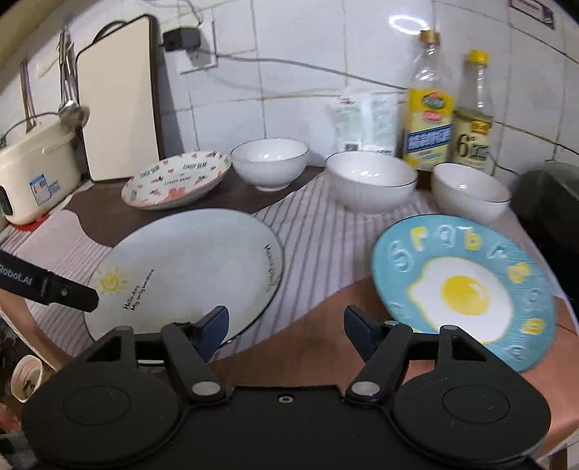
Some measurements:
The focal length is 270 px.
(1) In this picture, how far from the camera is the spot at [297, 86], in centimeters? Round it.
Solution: 41
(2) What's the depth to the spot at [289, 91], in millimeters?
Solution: 419
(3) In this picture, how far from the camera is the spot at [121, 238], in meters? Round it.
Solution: 0.34
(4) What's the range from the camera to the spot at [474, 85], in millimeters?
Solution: 287
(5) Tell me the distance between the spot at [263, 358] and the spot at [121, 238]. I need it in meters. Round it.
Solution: 0.29
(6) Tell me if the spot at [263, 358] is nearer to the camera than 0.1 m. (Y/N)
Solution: N
